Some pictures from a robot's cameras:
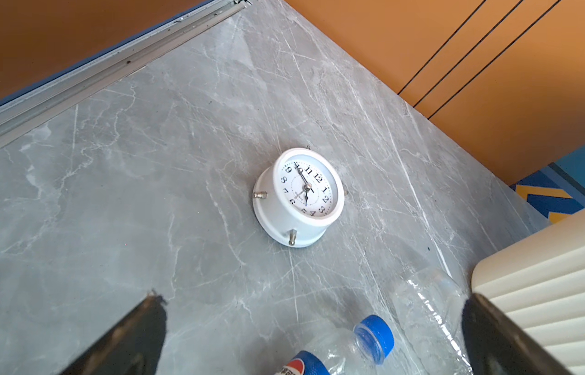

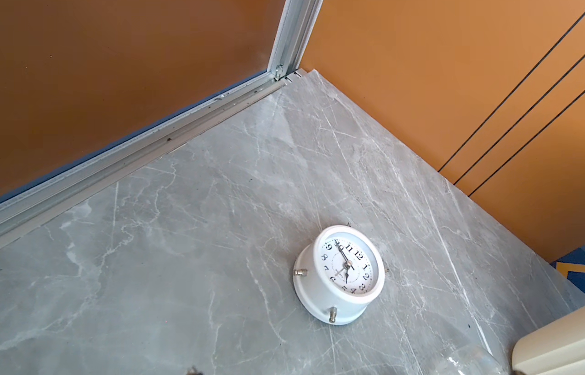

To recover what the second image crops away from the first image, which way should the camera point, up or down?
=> Down
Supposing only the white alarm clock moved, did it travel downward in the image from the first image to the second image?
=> Yes
